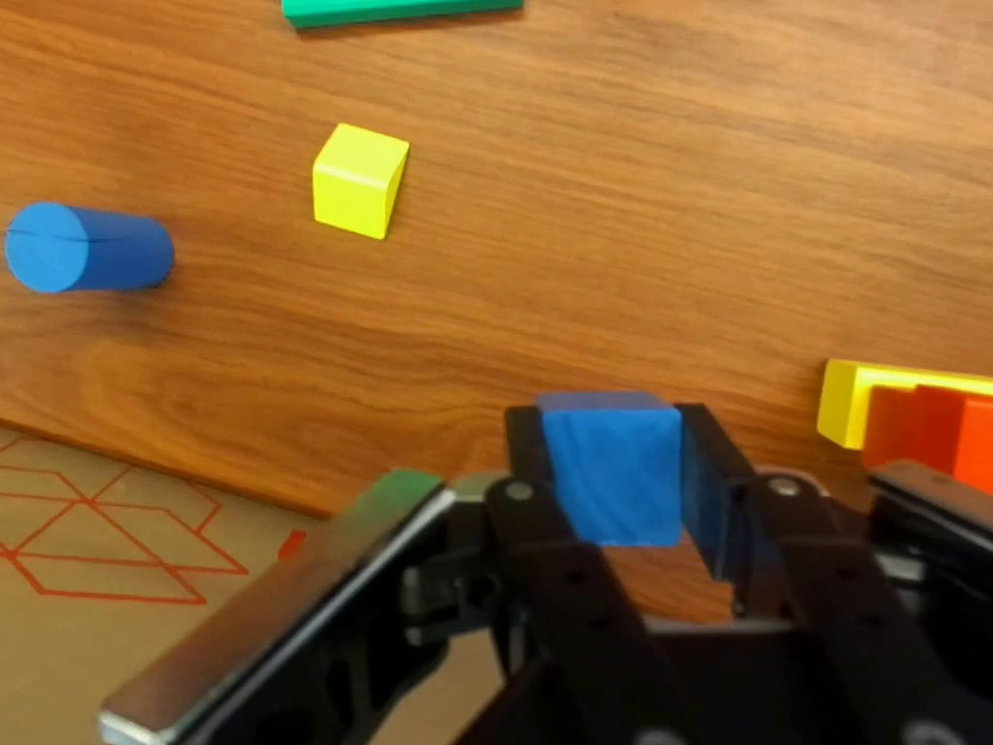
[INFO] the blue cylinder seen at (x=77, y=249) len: 6.1 cm
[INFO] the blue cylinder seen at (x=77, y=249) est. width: 2.7 cm
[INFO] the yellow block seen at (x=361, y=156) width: 3.2 cm
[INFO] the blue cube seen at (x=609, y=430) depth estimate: 16.4 cm
